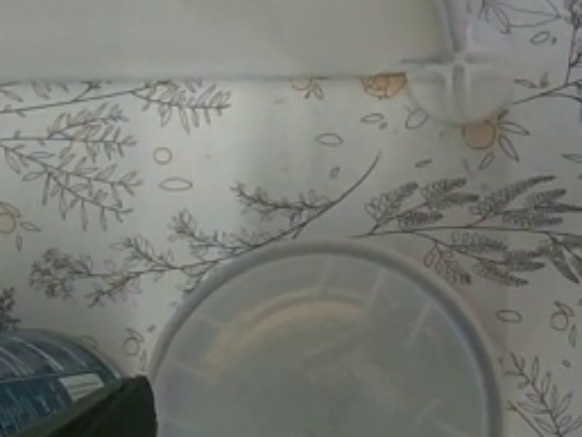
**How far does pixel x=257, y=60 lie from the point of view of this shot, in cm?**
Roughly 29.0 centimeters.

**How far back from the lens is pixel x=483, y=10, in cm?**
Roughly 29.8 centimeters.

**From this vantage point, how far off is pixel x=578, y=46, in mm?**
Roughly 289 millimeters.

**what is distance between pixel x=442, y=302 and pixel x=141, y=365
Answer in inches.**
Roughly 7.2 inches.

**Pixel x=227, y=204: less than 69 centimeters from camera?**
Yes.

